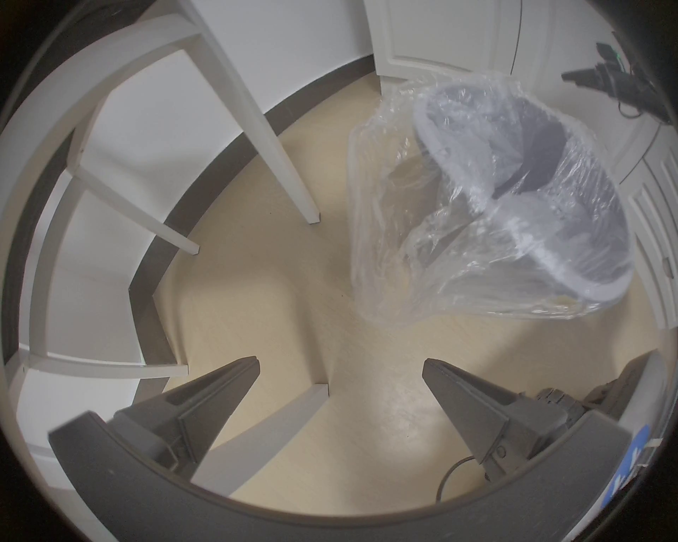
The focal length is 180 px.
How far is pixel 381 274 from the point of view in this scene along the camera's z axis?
0.31m

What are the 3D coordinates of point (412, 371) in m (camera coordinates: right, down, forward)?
(0.118, 0.161, 0.261)

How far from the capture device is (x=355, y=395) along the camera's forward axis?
26.8 centimetres

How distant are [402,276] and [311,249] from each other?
7.03 inches

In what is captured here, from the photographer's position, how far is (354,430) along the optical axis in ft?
0.82

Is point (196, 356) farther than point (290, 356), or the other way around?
point (196, 356)

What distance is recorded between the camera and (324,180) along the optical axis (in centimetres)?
41.4

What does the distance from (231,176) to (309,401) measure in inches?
25.38

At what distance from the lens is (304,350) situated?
308 mm

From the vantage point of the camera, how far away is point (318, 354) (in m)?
0.30

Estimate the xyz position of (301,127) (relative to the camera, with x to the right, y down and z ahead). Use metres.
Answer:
(-0.129, -0.499, 0.526)

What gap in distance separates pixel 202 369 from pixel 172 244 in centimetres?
39.6

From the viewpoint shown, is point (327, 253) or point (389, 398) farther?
point (327, 253)

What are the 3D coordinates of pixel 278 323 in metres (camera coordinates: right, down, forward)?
(-0.116, 0.098, 0.333)

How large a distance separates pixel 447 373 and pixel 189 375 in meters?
0.55

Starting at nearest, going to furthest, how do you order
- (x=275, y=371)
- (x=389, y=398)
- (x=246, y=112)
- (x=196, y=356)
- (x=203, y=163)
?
(x=246, y=112) < (x=389, y=398) < (x=275, y=371) < (x=196, y=356) < (x=203, y=163)

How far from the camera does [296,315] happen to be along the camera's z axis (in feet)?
1.08

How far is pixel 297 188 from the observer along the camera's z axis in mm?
281

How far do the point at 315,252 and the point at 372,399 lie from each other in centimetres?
28.4

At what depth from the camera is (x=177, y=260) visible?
47.2 cm

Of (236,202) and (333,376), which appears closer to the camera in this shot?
(333,376)

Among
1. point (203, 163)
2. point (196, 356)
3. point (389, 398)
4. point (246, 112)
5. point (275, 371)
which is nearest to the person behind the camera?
point (246, 112)

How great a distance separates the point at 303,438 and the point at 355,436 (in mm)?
97
